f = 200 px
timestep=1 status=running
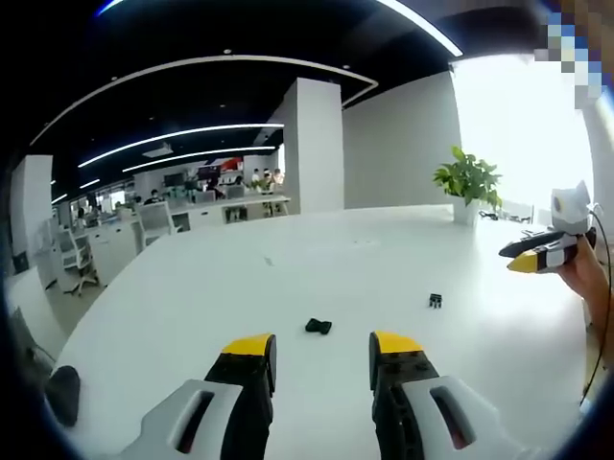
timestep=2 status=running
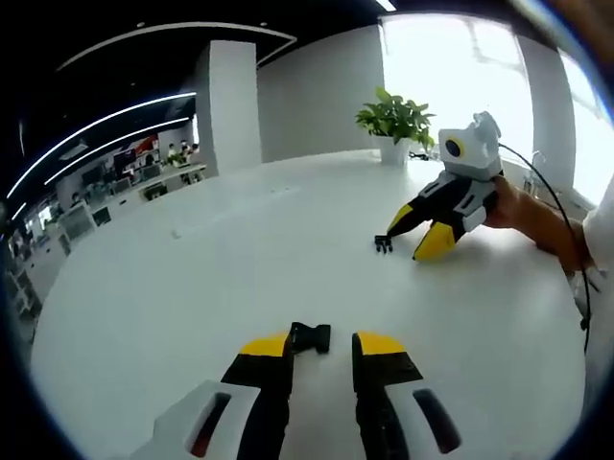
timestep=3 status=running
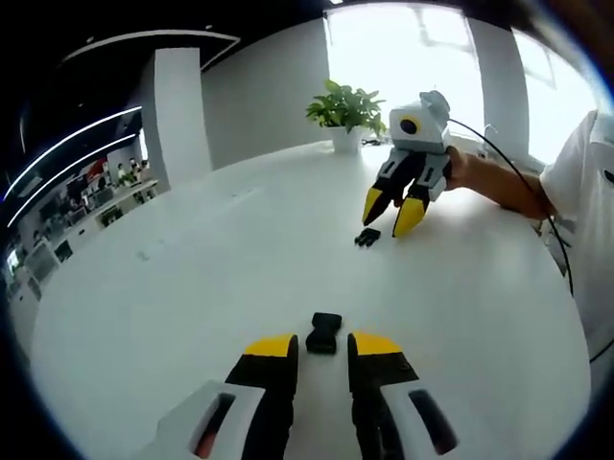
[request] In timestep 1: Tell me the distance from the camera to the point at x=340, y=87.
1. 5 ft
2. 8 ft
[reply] 2.
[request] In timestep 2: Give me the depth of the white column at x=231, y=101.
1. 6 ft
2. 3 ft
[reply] 1.
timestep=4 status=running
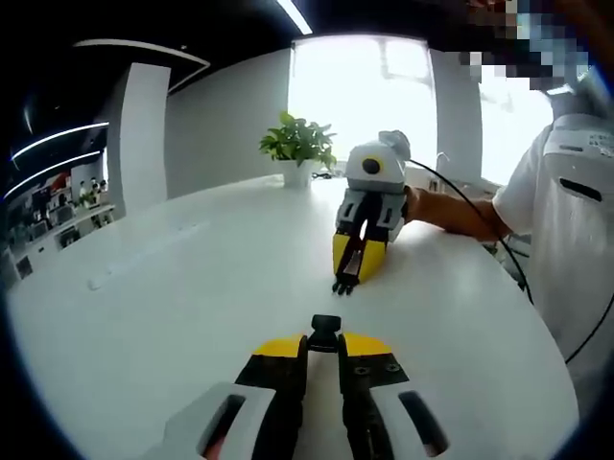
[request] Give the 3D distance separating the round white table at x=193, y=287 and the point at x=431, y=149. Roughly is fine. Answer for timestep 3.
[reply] 1 ft.
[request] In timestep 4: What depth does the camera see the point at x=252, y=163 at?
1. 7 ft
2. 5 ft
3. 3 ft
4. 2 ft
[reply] 1.
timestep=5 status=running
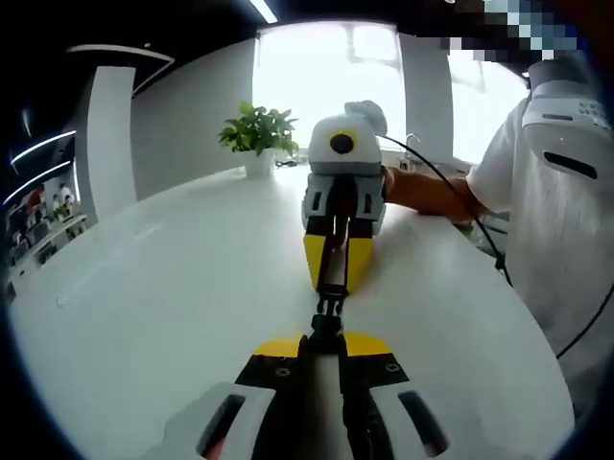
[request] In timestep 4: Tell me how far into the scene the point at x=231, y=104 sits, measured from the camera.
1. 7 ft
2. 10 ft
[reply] 1.
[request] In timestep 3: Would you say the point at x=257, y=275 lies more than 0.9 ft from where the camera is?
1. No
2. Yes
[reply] 1.
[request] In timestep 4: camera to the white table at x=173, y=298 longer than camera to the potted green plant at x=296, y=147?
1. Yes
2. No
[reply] 2.
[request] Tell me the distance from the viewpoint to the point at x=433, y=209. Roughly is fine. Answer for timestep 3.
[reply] 1 ft.
